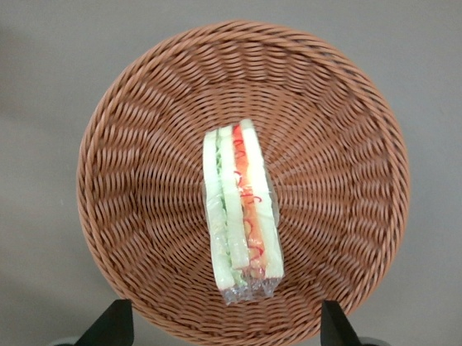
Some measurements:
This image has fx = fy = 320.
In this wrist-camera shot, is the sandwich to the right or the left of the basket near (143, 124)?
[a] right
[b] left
[a]

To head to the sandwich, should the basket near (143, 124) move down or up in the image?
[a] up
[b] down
[b]

